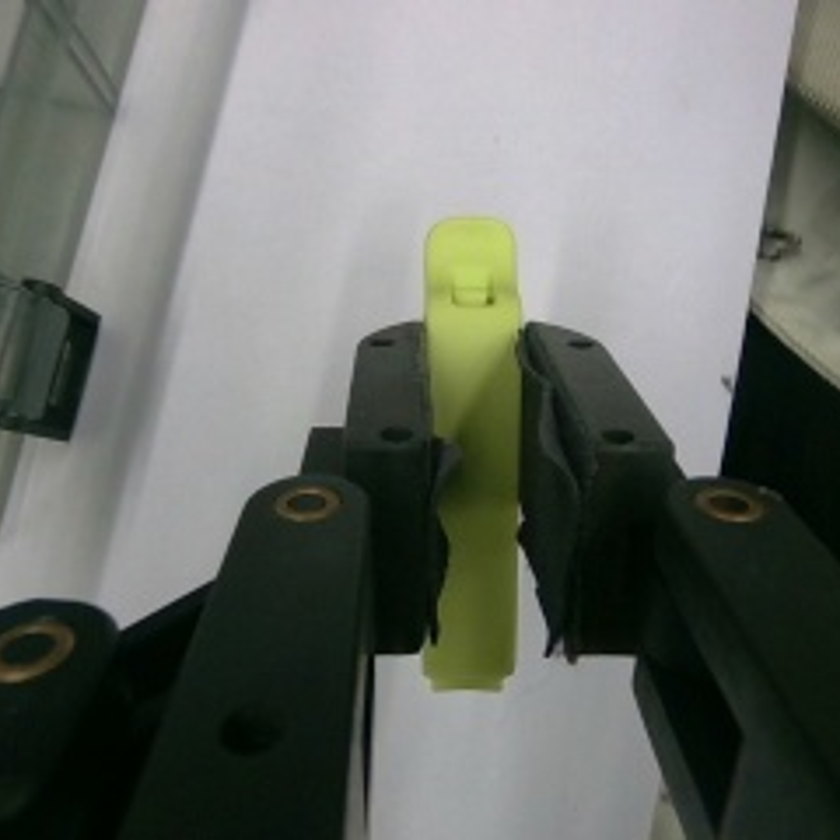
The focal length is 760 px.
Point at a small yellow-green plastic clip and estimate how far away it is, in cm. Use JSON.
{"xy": [470, 302], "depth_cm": 9.6}
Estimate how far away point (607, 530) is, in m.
0.080
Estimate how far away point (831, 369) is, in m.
0.205
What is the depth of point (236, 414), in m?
0.159
